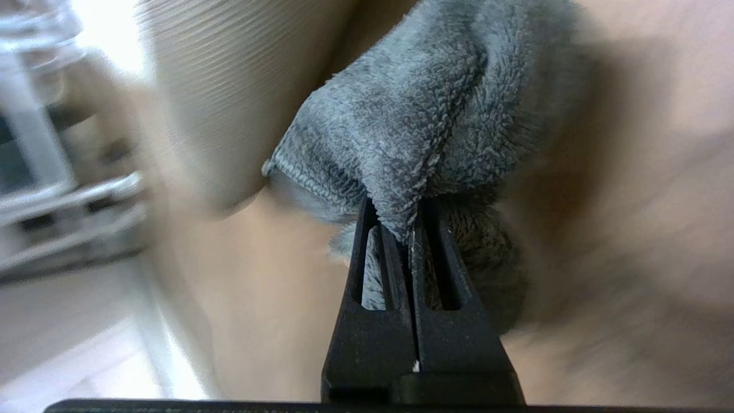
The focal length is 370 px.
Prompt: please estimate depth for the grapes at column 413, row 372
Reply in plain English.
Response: I'd need a view that shows the grapes, and this one doesn't.

Prompt: Say how far the point at column 617, row 176 is from the floor at column 258, row 298. Reply in plain English.
Response: They're about 0.467 m apart.

Prompt: Tell me the distance from the viewpoint to the point at column 616, row 240. Reply in plain English.
Response: Somewhere near 0.178 m.

